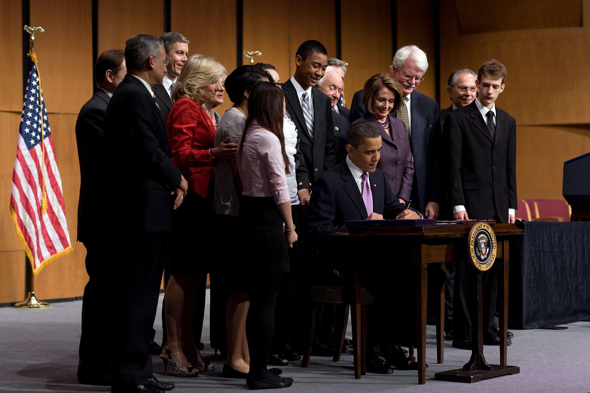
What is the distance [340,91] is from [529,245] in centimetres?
171

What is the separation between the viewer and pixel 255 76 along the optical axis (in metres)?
7.13

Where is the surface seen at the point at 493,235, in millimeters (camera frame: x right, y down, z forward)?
(937, 182, 6926)

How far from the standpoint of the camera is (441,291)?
25.5ft

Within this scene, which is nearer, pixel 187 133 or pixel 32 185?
pixel 187 133

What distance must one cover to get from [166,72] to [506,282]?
290 cm

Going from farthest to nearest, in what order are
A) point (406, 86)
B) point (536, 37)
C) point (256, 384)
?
point (536, 37) → point (406, 86) → point (256, 384)

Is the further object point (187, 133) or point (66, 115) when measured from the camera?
point (66, 115)

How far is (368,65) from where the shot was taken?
1914cm

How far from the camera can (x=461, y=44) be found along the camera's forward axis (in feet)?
68.4

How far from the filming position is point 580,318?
11078 millimetres

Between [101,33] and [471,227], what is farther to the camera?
[101,33]

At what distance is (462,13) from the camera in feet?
67.9

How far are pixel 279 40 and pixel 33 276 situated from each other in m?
5.13

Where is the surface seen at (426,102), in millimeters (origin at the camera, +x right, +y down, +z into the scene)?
(849, -609, 9453)

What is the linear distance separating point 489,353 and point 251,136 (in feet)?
7.98

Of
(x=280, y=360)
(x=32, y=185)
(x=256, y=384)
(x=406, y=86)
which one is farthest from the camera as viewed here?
(x=32, y=185)

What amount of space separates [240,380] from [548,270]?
4.12 meters

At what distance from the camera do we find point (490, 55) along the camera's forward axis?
20.5 metres

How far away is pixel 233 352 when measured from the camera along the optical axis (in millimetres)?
6922

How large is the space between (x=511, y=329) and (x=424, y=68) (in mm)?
2123

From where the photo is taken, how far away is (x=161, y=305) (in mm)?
13148

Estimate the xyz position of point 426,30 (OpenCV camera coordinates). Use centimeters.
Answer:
(188, -236, 2084)
